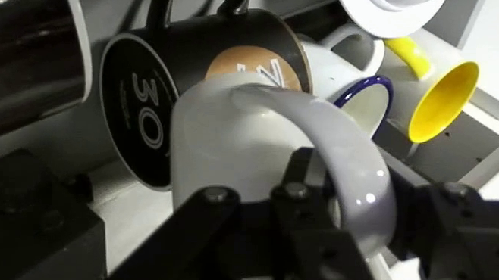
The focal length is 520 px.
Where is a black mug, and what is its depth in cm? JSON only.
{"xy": [163, 56], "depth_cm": 24.9}
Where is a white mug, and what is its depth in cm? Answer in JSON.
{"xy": [352, 60], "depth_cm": 39.2}
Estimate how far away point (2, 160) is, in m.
0.279
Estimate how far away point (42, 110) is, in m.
0.184
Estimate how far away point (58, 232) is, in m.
0.252
